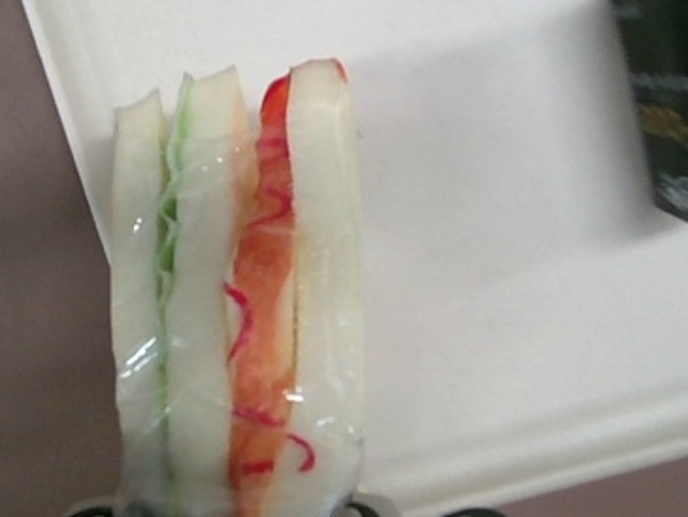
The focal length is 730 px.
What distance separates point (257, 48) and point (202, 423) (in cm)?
13.3

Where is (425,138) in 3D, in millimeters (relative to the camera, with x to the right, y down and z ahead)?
(25, -37, 226)

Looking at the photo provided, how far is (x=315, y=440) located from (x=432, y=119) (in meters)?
0.134

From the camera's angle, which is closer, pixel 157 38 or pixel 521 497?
pixel 157 38

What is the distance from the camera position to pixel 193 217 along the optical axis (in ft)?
0.420

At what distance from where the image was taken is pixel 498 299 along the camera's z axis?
241mm

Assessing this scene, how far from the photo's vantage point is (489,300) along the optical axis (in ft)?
0.791

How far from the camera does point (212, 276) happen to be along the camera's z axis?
124 millimetres

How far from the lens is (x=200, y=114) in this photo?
13.7cm

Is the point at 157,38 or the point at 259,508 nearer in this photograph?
the point at 259,508

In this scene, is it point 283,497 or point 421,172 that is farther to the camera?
point 421,172

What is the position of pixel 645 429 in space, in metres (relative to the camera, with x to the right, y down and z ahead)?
(0.105, 0.059, 0.257)

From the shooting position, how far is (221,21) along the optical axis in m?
0.213

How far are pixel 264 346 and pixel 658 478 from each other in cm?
20.2

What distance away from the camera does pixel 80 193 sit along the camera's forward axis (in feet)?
0.741

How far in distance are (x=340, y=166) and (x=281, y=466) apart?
2.07 inches

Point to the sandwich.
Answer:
(234, 325)

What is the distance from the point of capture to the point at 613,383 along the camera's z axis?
252 millimetres
